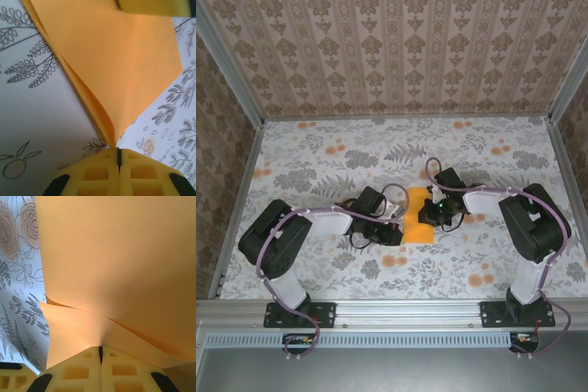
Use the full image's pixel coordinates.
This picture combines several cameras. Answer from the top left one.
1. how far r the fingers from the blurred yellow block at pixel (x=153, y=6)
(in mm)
81
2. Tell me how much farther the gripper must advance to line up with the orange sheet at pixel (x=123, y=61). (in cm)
2.8
